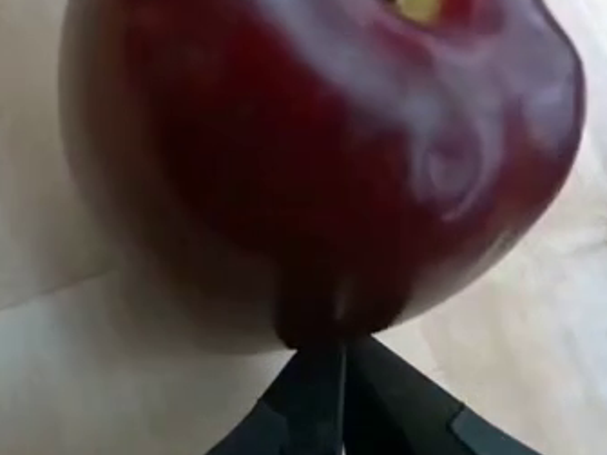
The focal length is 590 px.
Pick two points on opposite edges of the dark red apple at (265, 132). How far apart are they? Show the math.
Physical size ≈ 6.8 cm
Edge pixels: (67, 132), (578, 132)
Apparent size = 578 - 67 = 511 px
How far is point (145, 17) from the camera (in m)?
0.07
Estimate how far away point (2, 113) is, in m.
0.12
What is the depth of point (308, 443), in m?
0.06
